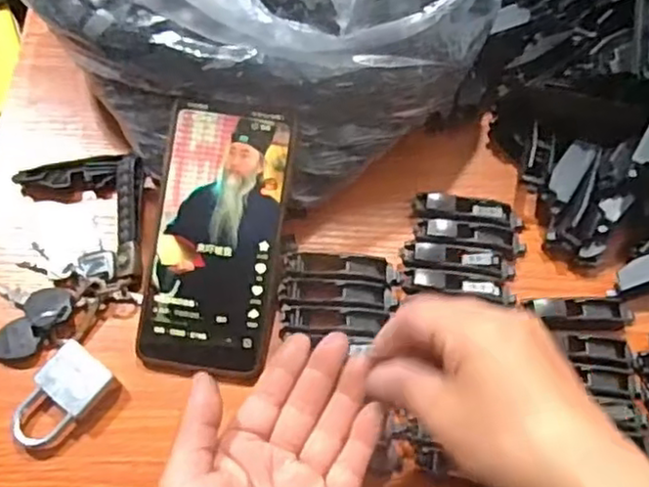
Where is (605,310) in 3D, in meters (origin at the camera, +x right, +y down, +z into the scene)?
(0.181, 0.043, 0.436)

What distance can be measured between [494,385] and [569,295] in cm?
19.9

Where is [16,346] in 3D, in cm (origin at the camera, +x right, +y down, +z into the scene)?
(-18.8, 6.3, 41.3)

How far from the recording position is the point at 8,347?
414 mm

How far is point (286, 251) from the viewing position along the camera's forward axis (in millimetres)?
448

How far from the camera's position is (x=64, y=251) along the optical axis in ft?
1.460

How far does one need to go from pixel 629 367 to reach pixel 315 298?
0.202m

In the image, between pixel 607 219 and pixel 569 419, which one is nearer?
pixel 569 419

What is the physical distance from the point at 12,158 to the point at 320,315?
0.245 meters

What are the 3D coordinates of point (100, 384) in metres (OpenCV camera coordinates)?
(-0.133, 0.084, 0.400)

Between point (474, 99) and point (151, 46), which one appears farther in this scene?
point (474, 99)

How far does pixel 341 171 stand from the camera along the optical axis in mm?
447

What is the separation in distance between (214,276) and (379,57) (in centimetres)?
16.4

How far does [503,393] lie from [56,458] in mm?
271

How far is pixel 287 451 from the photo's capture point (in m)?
0.332

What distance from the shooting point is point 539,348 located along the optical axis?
280 millimetres

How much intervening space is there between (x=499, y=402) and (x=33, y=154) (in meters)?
0.372

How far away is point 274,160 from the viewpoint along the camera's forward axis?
418 mm

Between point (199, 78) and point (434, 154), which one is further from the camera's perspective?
point (434, 154)

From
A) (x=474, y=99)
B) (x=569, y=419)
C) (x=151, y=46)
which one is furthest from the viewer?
(x=474, y=99)

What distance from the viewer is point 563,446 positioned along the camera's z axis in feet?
0.850

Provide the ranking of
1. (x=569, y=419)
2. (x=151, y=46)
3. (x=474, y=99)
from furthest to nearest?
1. (x=474, y=99)
2. (x=151, y=46)
3. (x=569, y=419)

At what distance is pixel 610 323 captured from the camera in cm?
43.2
